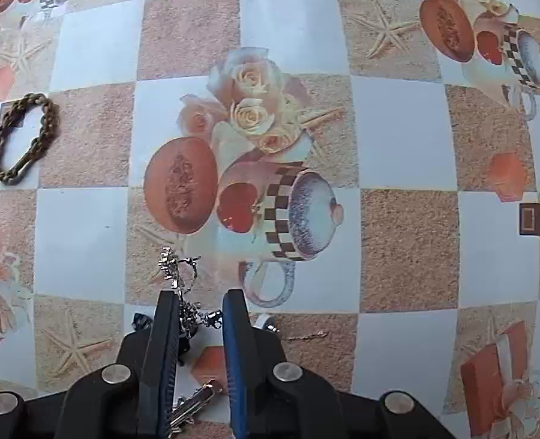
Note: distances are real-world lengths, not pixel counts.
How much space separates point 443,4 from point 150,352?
27.5 cm

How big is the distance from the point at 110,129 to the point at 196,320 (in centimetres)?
12.4

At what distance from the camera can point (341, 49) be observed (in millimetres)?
208

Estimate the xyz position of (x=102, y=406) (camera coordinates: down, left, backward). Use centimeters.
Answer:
(3.8, 3.2, -6.2)

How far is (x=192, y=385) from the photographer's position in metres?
0.191

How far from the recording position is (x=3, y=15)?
0.212 metres

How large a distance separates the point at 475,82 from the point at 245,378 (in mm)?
229

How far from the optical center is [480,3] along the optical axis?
21.0 centimetres

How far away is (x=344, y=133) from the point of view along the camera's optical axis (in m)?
0.203

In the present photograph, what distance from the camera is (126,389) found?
69 millimetres

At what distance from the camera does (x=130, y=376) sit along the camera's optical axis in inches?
2.83

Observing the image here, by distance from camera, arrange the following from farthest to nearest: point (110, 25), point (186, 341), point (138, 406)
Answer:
1. point (110, 25)
2. point (186, 341)
3. point (138, 406)

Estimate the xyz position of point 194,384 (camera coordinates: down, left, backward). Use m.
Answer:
(0.094, 0.039, -0.191)

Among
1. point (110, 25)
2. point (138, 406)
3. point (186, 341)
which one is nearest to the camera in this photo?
point (138, 406)

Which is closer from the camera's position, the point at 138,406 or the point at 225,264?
the point at 138,406

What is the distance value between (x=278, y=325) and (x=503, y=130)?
0.617 ft

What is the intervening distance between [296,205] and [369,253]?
4.8cm

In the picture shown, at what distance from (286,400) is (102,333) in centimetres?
15.9

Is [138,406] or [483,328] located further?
[483,328]

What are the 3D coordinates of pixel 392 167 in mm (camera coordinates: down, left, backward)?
(-29, -71, -202)

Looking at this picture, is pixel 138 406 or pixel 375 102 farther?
pixel 375 102

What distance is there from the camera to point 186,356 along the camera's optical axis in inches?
7.59

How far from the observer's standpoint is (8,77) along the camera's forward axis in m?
0.207
